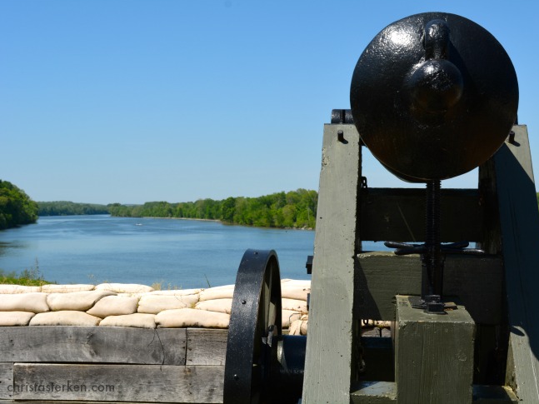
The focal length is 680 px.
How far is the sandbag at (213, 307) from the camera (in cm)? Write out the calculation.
Opposite edges: (196, 304), (231, 309)
True size ~ 27.6 cm
Apparent size = sqrt((231 - 196)**2 + (309 - 304)**2) = 35 px
Distance = focal length * true size / apparent size = 680 * 27.6 / 35 = 536.2 cm
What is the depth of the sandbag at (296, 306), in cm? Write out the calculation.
Opposite edges: (281, 303), (306, 307)
True size ~ 22.1 cm
Apparent size = sqrt((306 - 281)**2 + (307 - 303)**2) = 25 px
Distance = focal length * true size / apparent size = 680 * 22.1 / 25 = 601.1 cm
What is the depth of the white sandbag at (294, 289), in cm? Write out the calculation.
Opposite edges: (281, 289), (310, 289)
True size ~ 26.2 cm
Apparent size = 310 - 281 = 29 px
Distance = focal length * true size / apparent size = 680 * 26.2 / 29 = 614.3 cm
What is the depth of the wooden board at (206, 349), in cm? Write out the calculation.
Opposite edges: (186, 346), (226, 346)
True size ~ 30.0 cm
Apparent size = 226 - 186 = 40 px
Distance = focal length * true size / apparent size = 680 * 30.0 / 40 = 510.0 cm
